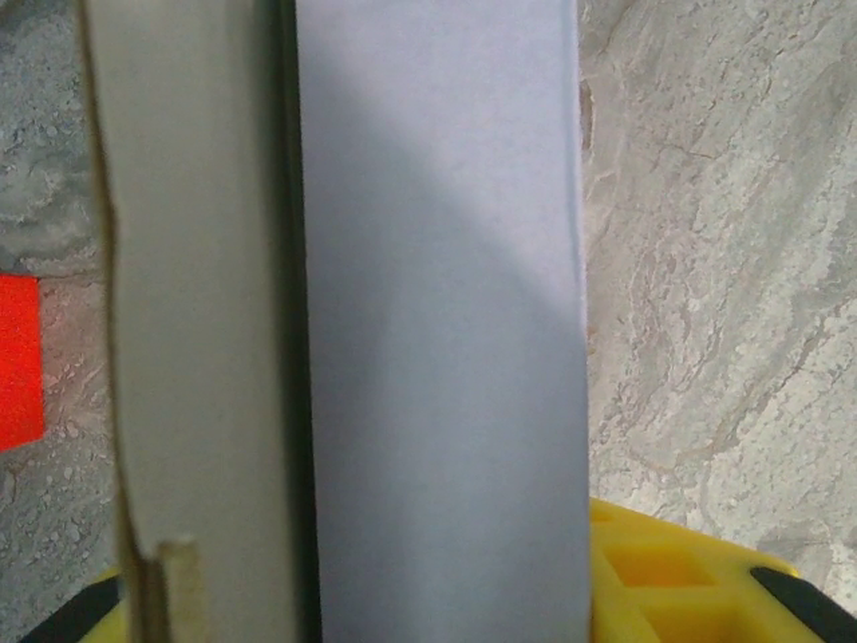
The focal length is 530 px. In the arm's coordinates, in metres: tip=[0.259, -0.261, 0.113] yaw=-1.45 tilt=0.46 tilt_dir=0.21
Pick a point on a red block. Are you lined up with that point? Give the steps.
Red block: pixel (22, 402)
Going straight down, the gripper lands at: (442, 520)
Error right in the picture: about -0.152 m
Error up in the picture: about 0.007 m
Picture right, in the arm's axes = (cos(yaw), sin(yaw)) = (cos(-1.45), sin(-1.45)) = (0.121, -0.993)
Picture up, in the arm's axes = (-sin(yaw), cos(yaw)) = (0.993, 0.121)
Move = error right * picture right + error up * picture up = -0.152 * (0.121, -0.993) + 0.007 * (0.993, 0.121) = (-0.011, 0.152) m
Target = tip + move = (0.259, -0.261) + (-0.011, 0.152) = (0.248, -0.109) m
Length of the move = sqrt((-0.011)^2 + 0.152^2) = 0.152 m
Lined up (within 0.02 m)? 0.152 >= 0.02, so no
